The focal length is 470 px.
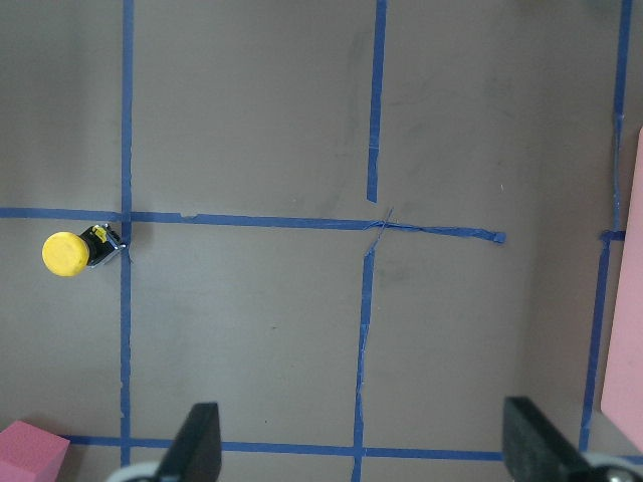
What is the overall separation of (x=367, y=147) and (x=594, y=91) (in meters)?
0.226

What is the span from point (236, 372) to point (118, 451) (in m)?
0.154

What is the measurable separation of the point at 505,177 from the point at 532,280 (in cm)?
10.8

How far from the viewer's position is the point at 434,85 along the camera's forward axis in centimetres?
45.0

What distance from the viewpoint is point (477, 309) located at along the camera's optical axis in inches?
18.60

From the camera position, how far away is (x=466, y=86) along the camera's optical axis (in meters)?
0.450

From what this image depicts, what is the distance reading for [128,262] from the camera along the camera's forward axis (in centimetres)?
46.9

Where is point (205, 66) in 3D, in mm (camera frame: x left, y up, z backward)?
(113, 169, -448)

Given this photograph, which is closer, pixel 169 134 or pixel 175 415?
pixel 169 134

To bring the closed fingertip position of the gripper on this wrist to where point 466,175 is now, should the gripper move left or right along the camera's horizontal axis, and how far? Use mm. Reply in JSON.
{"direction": "right", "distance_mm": 129}

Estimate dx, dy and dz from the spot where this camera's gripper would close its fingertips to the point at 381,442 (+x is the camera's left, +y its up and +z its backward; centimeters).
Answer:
(-4.9, -15.1, -32.7)

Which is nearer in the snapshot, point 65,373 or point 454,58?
point 454,58

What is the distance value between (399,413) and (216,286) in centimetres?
22.9

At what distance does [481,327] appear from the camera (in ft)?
1.556

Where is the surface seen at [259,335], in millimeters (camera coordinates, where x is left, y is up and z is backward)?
(64, -95, -476)

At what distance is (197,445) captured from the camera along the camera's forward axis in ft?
0.396

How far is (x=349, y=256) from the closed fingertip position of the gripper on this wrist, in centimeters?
31.0

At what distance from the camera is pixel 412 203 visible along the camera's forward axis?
1.514 feet

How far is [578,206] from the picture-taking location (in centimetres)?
46.1

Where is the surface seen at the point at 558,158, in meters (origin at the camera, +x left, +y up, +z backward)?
(-0.231, 0.083, -0.456)

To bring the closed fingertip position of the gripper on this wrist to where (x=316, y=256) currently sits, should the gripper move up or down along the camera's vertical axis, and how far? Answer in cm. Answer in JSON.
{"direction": "up", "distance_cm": 4.4}

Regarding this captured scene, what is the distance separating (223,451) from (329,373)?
140 millimetres

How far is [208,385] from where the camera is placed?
0.482 m

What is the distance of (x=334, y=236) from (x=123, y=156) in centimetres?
22.2

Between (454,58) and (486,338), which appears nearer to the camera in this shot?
(454,58)
